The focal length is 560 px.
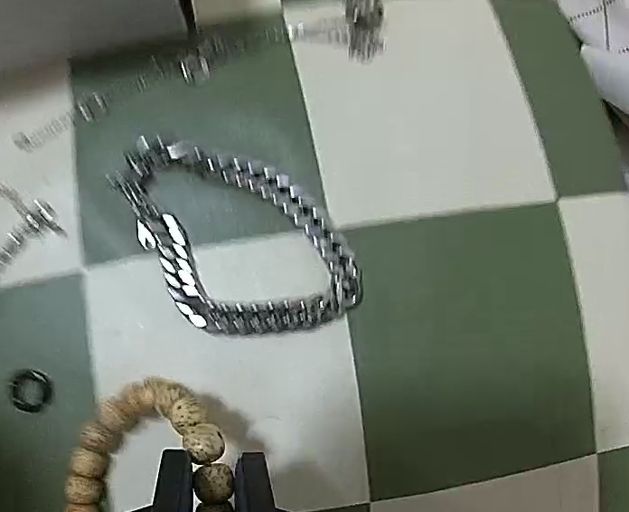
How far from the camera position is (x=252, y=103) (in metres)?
0.174

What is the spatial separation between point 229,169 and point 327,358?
64 mm

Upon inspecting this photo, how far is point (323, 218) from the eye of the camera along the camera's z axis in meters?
0.166

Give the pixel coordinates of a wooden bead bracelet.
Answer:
[93, 451]

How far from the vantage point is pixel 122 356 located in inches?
6.15

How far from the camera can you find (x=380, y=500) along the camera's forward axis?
5.92 inches

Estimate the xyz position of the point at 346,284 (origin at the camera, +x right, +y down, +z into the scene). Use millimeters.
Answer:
(9, 8, 162)

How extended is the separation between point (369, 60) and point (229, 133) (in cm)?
5.3

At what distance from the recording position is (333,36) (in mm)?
180

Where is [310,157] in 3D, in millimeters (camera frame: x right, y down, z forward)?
(-1, -30, 171)

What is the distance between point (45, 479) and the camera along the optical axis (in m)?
0.147

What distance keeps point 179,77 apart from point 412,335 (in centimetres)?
11.0

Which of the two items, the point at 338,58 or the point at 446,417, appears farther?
the point at 338,58

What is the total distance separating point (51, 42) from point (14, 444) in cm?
13.4

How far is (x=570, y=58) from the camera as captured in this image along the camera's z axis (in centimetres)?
18.3

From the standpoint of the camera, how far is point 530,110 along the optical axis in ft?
0.582

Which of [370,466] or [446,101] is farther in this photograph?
[446,101]
